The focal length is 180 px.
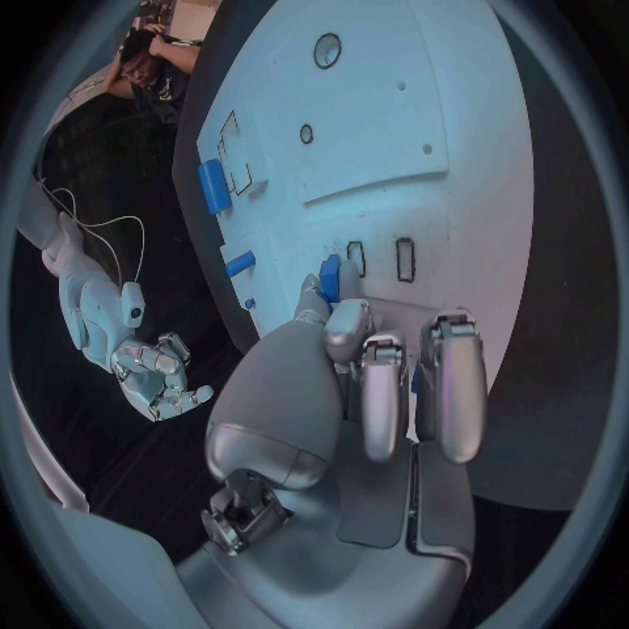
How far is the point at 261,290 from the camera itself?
0.766ft

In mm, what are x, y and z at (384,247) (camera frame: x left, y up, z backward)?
(-44, 36, -110)

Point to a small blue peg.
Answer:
[329, 275]

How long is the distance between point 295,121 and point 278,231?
0.295 ft

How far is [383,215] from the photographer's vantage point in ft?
0.337

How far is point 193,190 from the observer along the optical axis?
301 mm

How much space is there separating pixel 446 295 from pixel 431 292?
1.1 centimetres

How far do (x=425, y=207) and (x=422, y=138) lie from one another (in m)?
0.032

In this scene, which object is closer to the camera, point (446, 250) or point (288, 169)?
point (446, 250)

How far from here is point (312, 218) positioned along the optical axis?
0.469 feet

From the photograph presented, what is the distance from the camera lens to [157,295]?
56.3cm

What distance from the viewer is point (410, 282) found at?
0.357 feet

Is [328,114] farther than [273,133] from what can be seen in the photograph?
No

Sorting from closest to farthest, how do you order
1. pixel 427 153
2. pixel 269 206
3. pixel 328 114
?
pixel 427 153 < pixel 328 114 < pixel 269 206

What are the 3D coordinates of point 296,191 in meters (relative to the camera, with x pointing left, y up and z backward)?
(0.018, 0.086, -0.141)

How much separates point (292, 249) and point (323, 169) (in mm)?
75

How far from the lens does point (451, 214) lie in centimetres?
8.0

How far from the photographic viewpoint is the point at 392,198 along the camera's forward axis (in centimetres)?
9.9
